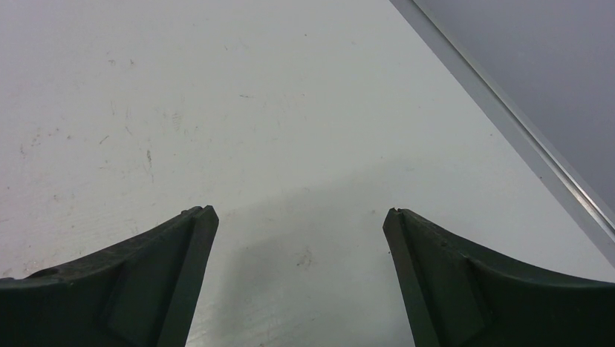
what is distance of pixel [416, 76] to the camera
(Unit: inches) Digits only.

11.4

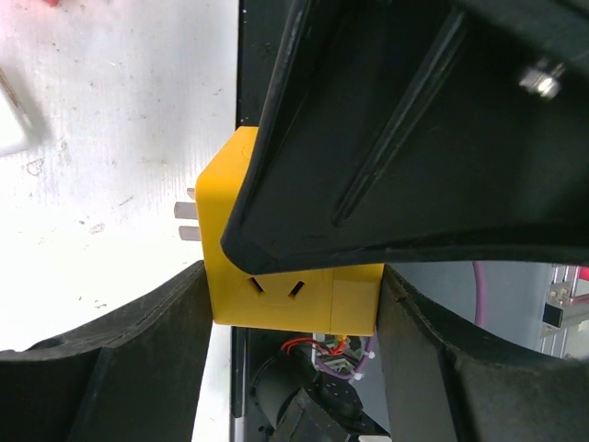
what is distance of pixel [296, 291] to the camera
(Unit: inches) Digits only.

5.0

